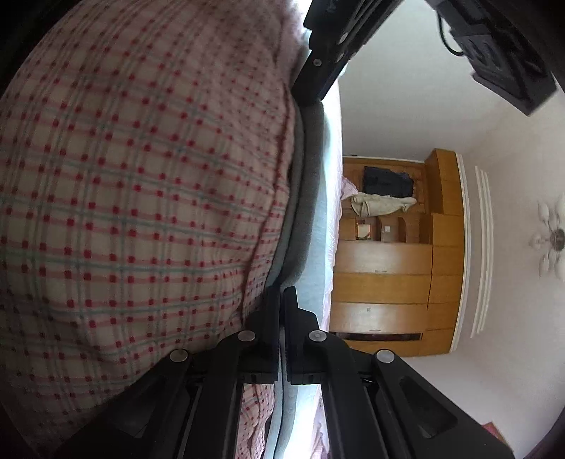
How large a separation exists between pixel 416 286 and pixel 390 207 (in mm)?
1223

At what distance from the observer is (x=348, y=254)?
107.99 inches

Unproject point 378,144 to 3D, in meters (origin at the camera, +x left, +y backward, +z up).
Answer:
(-1.449, -2.857, 1.388)

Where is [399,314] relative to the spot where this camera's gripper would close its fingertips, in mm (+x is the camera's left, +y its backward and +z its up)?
(-1550, -2328, -996)

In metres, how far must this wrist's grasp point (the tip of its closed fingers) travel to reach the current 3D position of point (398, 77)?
2.336

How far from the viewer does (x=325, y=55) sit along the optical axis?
0.082 metres

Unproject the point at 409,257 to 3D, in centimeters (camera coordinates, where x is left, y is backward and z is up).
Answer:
(-168.4, -252.5, -27.1)

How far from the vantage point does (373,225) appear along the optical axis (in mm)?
3067

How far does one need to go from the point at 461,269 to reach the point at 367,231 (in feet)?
5.146

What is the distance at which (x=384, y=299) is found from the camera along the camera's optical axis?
8.334 ft

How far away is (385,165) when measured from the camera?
321.9 centimetres

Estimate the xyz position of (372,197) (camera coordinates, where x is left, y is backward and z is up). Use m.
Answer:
(-1.344, -3.017, 0.576)

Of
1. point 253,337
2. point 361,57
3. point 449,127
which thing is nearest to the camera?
point 253,337

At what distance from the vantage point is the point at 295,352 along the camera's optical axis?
7.0 cm

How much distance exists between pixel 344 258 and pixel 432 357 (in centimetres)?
208.1

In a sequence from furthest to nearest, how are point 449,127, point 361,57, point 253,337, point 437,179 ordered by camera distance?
point 437,179 > point 449,127 > point 361,57 > point 253,337

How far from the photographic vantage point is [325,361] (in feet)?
0.206

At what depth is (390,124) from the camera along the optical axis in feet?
7.509

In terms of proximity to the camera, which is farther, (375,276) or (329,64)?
(375,276)

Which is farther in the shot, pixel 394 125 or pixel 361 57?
pixel 394 125

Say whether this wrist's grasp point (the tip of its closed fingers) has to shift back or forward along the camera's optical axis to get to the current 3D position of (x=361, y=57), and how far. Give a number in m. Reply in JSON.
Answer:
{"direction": "forward", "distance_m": 1.210}

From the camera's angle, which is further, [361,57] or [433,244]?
[433,244]

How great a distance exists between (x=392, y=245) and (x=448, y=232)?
3.013 ft

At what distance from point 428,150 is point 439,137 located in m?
0.449

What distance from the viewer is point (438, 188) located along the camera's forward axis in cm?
257.8

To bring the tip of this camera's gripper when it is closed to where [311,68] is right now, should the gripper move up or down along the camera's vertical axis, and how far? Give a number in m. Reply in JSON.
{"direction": "up", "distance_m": 0.127}

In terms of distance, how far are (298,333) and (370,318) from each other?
2907 mm
